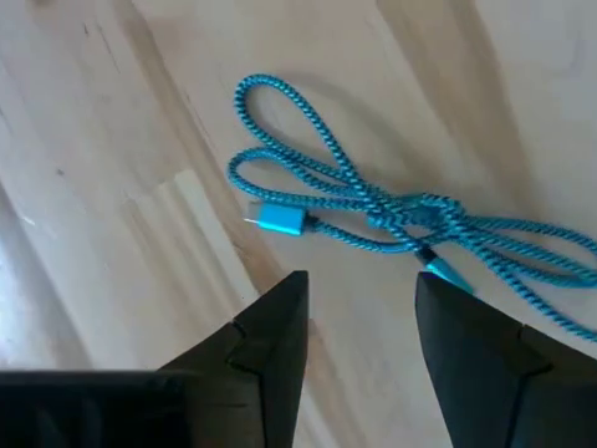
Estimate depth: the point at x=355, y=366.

From where the picture was taken, the point at x=355, y=366 is about 158 mm away.

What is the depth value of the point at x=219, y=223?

The range from the camera to the point at x=219, y=223 is 169 mm.

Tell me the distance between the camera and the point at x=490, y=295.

The distance between the lens and the point at x=490, y=295 is 145 mm.

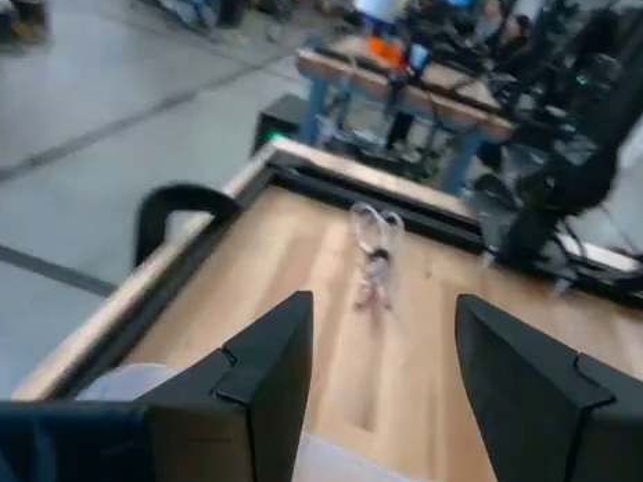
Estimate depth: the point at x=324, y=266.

From where the picture was taken, the point at x=324, y=266 is about 488 mm away.

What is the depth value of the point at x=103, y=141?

The range from the camera to the point at x=103, y=141 is 2512 mm.

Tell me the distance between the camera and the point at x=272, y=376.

The distance between the lens and the point at x=272, y=376 is 68 mm.

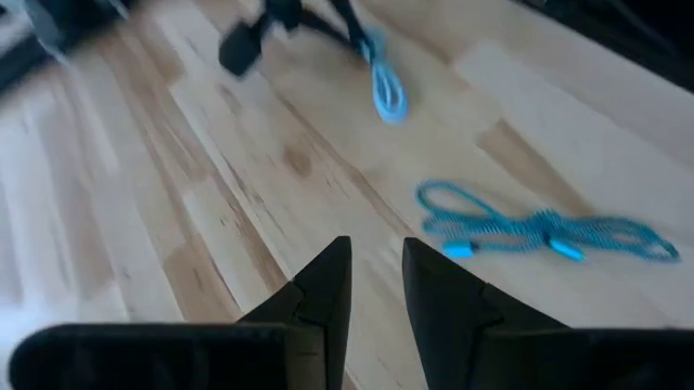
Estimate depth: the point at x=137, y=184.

From where the picture was taken, the point at x=137, y=184 is about 358 mm away.

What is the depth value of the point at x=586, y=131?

The range from the camera to the point at x=586, y=131 is 262 mm.

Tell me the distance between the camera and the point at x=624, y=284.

The distance between the lens and the point at x=624, y=284 is 218 mm.

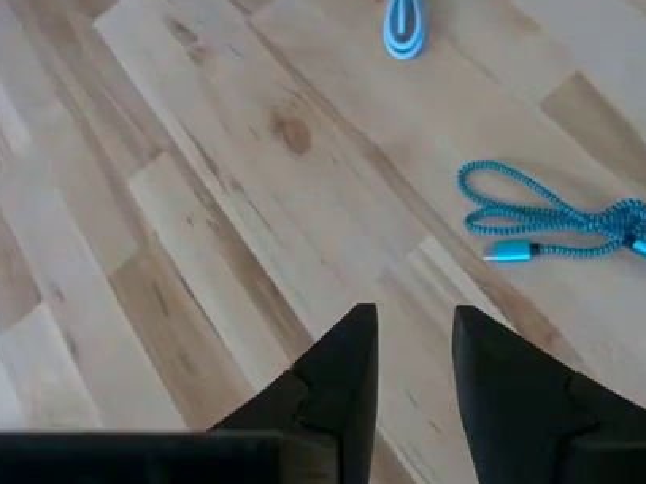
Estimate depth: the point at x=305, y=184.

From where the picture was taken, the point at x=305, y=184 is about 320 mm away.

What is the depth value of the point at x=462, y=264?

The range from the camera to the point at x=462, y=264 is 274 mm.

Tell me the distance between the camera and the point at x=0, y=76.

The distance between the lens and the point at x=0, y=76 is 439 mm.

